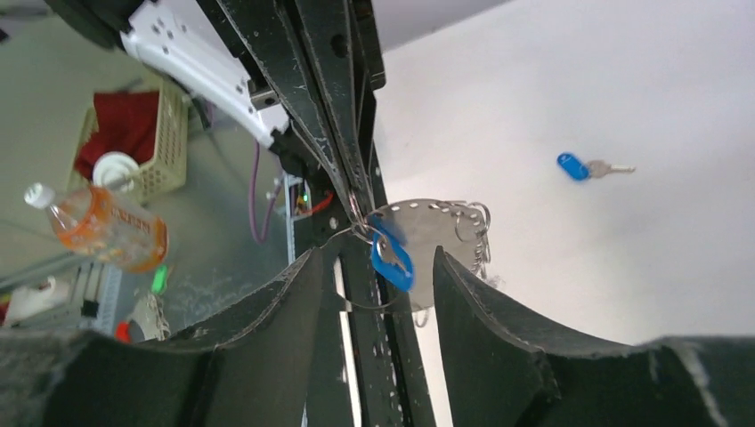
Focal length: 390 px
**Question:** Which side of the gripper, right or left, faces toward the blue tag at (570, 164) in the camera image?
**Answer:** right

**Question:** Should an alarm that triggers when the blue tag at (570, 164) is left of the gripper in the camera view stay silent?
**Answer:** yes

